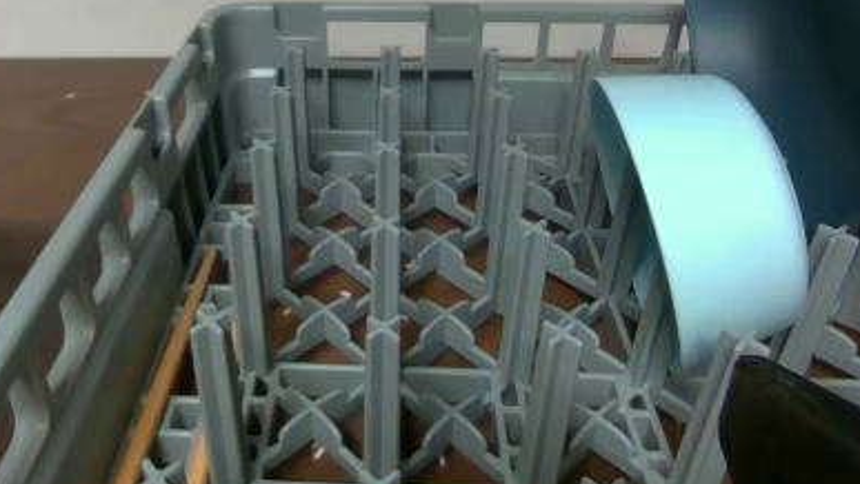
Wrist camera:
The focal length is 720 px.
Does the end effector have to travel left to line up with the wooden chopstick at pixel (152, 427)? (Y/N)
Y
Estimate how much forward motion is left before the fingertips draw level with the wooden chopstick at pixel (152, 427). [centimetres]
Around 13.3 centimetres
